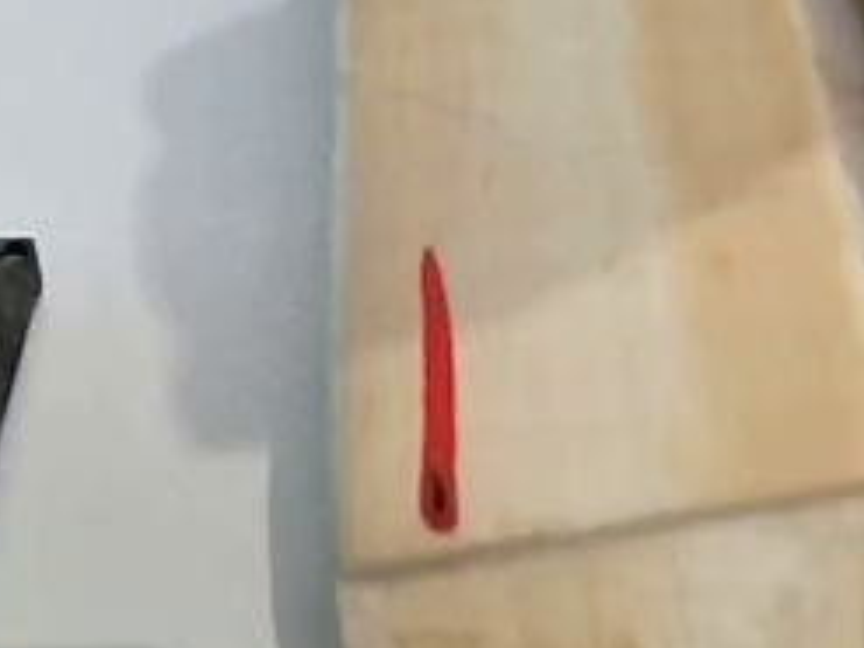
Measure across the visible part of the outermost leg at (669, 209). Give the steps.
Real size ~ 3.8 cm
Edges: (342, 228), (851, 200)
Size in the image = sqrt((851 - 342)**2 + (228 - 200)**2) = 510 px
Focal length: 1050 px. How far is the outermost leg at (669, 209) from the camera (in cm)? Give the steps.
Depth = focal length * real size / size in the image = 1050 * 3.8 / 510 = 7.8 cm
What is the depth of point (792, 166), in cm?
7.9
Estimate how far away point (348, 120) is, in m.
0.085
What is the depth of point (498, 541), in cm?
7.0
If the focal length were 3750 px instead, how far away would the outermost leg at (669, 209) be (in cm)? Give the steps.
Depth = focal length * real size / size in the image = 3750 * 3.8 / 510 = 27.9 cm
